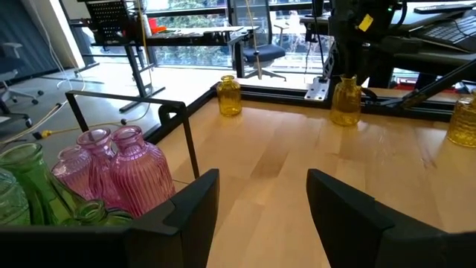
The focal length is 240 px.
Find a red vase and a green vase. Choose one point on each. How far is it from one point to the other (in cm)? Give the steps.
Red vase: at (141, 176), depth ≈ 26.2 cm
Green vase: at (53, 201), depth ≈ 25.0 cm
Offset across the image ≈ 9.2 cm
Depth offset = 26.2 − 25.0 = 1.2 cm
Straight-line distance = √(offset across the image² + depth offset²) = √(9.2² + 1.2²) = 9.3 cm
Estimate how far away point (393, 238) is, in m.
0.054
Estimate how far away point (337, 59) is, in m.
0.561
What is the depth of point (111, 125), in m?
2.447
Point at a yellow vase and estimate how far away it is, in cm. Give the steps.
Location: (228, 92)
Edge pixels: (227, 75), (230, 115)
Apparent size = √((230 − 227)² + (115 − 75)²) = 40 px
Actual size ≈ 10.2 cm
Depth = focal length × actual size ÷ apparent size = 240 × 10.2 ÷ 40 = 61.2 cm
